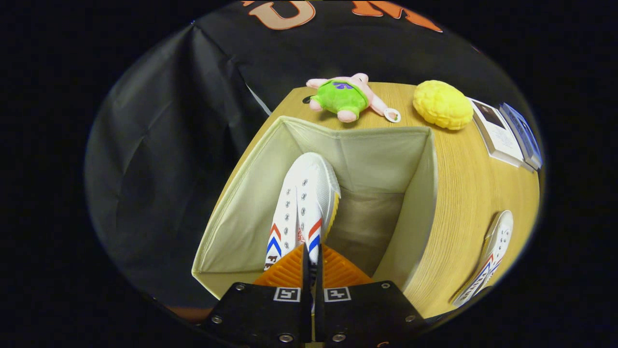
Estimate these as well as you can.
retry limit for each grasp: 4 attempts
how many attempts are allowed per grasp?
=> 4 attempts
Measure the open beige fabric storage box located at (231, 217) to the surface at (278, 148), straight line. Report lengths in millimetres.
=> Roughly 108 millimeters
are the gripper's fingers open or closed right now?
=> they look closed, or nearly so
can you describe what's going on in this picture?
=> a gripper is reaching over an open beige fabric box on a wood-look table, with a white sneaker with red and blue stripes inside it. around the box there's a pink and green plush toy, a bumpy yellow thing, a couple of book-like or box-like items and another similar shoe. dark fabric with orange lettering is in the background.
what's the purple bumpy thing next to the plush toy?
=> the bumpy thing next to the plush is yellow, not purple, and it looks like a soft toy or ball.
Tell me the distance from the viewpoint to the surface at (393, 103). Report lengths in millimetres.
=> Roughly 368 millimeters
Please report the distance between the lens and the open beige fabric storage box located at (231, 217). Report lengths in millimetres.
=> Roughly 150 millimeters
Which sits in front relative to the camera, the surface at (354, 184) or the surface at (377, 159)?
=> The surface at (377, 159)
